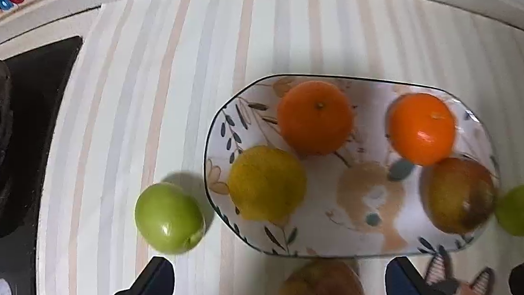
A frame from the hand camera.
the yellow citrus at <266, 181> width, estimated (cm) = 6
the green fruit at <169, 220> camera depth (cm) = 21
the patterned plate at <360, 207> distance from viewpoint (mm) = 252
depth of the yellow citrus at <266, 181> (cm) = 20
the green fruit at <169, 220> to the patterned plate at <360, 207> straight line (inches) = 6
